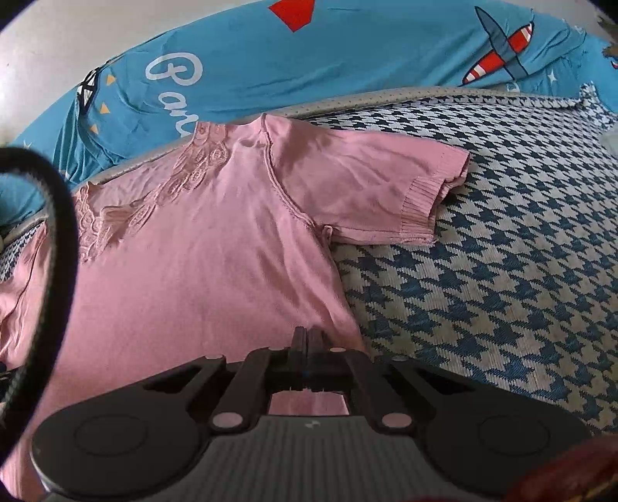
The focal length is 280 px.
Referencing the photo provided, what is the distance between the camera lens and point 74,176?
36.5cm

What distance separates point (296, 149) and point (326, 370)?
220 millimetres

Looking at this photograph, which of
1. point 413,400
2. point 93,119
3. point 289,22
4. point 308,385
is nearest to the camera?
point 413,400

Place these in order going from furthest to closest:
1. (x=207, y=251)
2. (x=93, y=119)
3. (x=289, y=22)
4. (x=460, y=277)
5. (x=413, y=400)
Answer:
(x=93, y=119) → (x=289, y=22) → (x=207, y=251) → (x=460, y=277) → (x=413, y=400)

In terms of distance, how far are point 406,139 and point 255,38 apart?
0.238 meters

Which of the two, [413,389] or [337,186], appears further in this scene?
[337,186]

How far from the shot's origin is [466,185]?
0.211m

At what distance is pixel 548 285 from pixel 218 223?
25.7 cm

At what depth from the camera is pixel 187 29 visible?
270 mm

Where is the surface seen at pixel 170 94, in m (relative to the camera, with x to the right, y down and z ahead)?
(-0.192, -0.234, 0.318)

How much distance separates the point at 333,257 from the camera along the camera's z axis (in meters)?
0.193

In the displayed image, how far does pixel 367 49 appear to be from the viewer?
0.964 feet

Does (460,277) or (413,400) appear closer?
(413,400)

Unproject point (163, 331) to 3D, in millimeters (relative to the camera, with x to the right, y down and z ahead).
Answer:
(-105, 47, 187)

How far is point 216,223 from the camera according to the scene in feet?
0.773

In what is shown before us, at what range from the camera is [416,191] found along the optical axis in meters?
0.200

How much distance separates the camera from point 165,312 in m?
0.196

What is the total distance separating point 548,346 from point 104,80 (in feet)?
1.909

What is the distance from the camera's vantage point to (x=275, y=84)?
324 millimetres

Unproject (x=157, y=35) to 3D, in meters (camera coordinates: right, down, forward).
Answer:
(-0.222, -0.332, 0.280)

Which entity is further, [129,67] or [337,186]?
[129,67]

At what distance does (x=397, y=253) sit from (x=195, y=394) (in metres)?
0.157

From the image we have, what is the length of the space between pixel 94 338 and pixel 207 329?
118 mm
